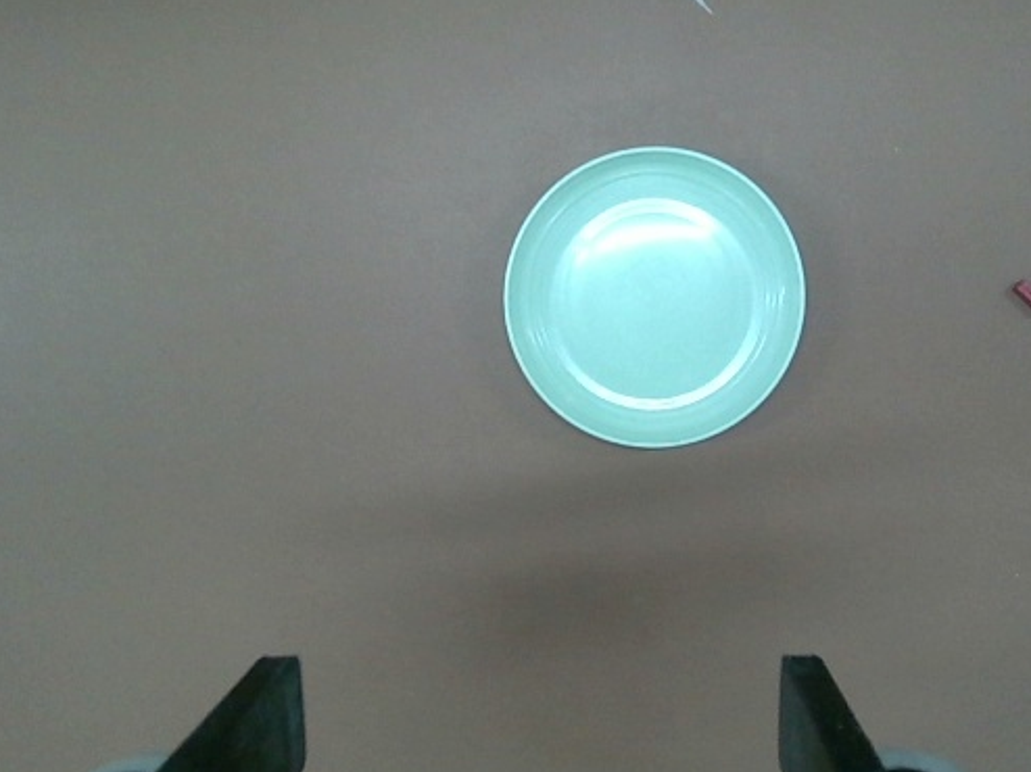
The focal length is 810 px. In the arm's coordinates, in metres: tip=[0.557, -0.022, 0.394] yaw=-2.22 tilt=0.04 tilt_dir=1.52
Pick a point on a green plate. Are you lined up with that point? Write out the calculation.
Green plate: pixel (656, 286)
Where the gripper would land: (598, 397)
Gap right in the picture ≈ 0.040 m
Gap up in the picture ≈ 0.074 m
Picture right, in the arm's axes = (cos(yaw), sin(yaw)) = (cos(-2.22), sin(-2.22)) = (-0.605, -0.797)
Picture up, in the arm's axes = (-sin(yaw), cos(yaw)) = (0.797, -0.605)
Move = gap right × picture right + gap up × picture up = 0.040 × (-0.605, -0.797) + 0.074 × (0.797, -0.605) = (0.035, -0.077) m
Target = tip + move = (0.557, -0.022) + (0.035, -0.077) = (0.592, -0.099) m
Length of the move = √(0.035² + (-0.077)²) = 0.085 m
Lined up (within 0.02 m)? 0.085 ≥ 0.02, so no
